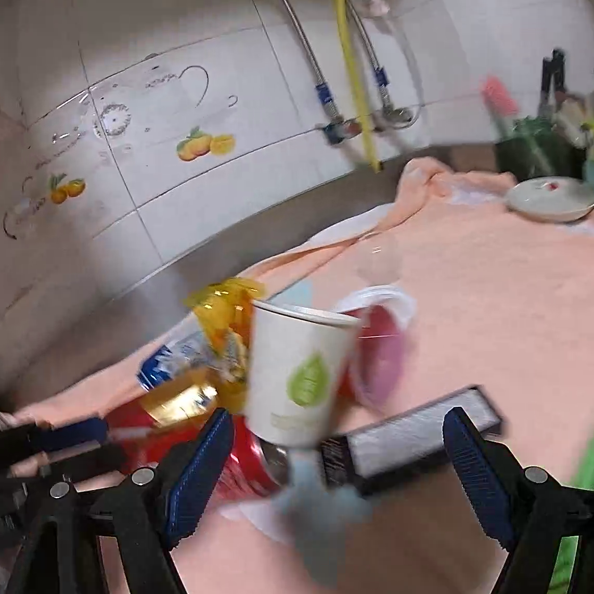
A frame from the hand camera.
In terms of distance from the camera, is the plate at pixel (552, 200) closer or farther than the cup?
farther
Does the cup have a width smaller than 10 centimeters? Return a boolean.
true
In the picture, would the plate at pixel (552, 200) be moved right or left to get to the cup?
left
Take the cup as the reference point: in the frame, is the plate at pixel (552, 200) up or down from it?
up
